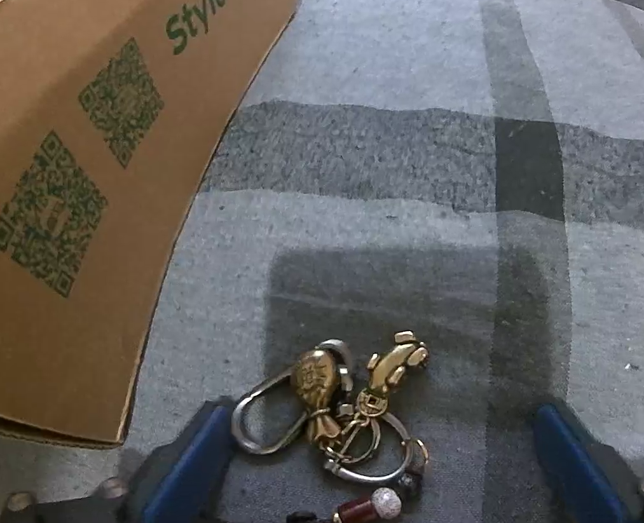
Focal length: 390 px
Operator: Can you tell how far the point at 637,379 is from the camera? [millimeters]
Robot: Around 88 mm
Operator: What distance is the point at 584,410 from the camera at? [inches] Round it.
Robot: Around 3 in
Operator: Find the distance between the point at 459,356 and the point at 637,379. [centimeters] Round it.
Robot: Around 6 cm
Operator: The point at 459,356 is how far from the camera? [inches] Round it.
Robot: Around 4 in
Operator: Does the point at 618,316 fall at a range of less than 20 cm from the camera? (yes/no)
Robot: Yes
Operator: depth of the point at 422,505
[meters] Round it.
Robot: Around 0.09 m
